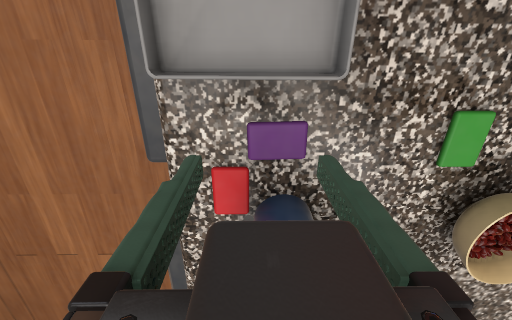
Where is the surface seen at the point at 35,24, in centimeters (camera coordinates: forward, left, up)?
(100.5, 93.3, 57.3)

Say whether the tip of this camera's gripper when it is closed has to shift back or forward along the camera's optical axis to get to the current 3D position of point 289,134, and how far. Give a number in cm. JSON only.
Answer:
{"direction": "forward", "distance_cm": 6.3}

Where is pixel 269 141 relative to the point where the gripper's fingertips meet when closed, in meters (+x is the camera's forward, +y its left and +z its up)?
(0.066, -0.010, 0.022)

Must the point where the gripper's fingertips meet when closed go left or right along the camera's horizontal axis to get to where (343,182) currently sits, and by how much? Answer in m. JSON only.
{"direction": "right", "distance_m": 0.045}

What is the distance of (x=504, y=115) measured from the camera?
0.24 metres

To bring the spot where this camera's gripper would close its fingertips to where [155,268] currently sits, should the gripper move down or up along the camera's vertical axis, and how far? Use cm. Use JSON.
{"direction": "down", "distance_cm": 3.5}

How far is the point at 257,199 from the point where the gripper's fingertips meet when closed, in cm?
11.1

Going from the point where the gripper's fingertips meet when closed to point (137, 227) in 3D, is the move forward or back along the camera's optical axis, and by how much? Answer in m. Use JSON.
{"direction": "back", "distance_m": 0.074}

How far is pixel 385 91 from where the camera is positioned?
225mm

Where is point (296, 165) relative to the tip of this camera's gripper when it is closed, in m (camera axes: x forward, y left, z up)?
(0.086, -0.040, -0.002)

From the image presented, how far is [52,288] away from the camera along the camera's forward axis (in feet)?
5.47

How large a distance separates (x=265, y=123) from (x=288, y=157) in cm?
4.3

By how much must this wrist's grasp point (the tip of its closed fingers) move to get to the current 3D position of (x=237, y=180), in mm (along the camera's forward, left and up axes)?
(83, 23, -18)

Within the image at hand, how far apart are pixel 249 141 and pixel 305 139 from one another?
0.182 feet

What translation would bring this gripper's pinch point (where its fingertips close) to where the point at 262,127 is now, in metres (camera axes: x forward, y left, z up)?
(0.060, -0.003, 0.035)

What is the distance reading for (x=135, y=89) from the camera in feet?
0.99

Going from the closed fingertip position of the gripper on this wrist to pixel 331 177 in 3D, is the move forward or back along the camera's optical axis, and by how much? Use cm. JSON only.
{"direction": "back", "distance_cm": 2.9}

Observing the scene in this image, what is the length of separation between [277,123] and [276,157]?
3.5cm

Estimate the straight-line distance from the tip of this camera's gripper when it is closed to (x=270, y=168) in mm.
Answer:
88

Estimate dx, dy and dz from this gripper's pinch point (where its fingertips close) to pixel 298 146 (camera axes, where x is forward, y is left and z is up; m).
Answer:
(0.069, -0.039, 0.017)
